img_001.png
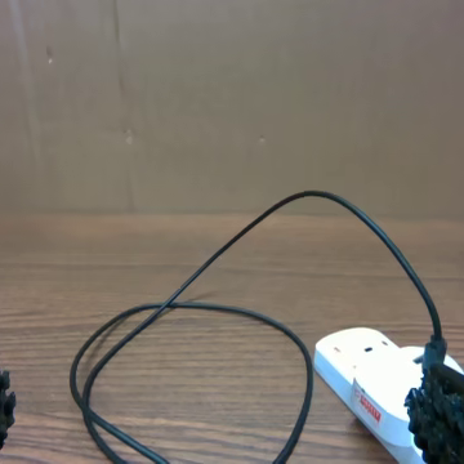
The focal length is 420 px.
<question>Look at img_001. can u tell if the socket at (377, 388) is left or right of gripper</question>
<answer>I'd say right.</answer>
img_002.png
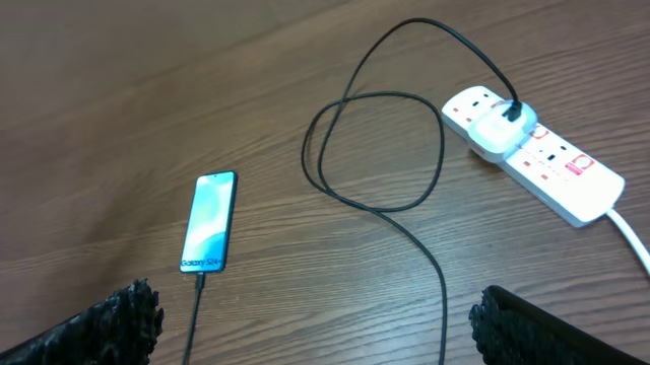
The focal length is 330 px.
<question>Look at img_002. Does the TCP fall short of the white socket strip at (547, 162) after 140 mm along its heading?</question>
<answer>yes</answer>
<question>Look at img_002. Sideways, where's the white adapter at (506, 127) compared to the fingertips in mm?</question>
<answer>Roughly 197 mm right for the white adapter at (506, 127).</answer>
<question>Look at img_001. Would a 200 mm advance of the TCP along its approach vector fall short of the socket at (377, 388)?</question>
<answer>no</answer>
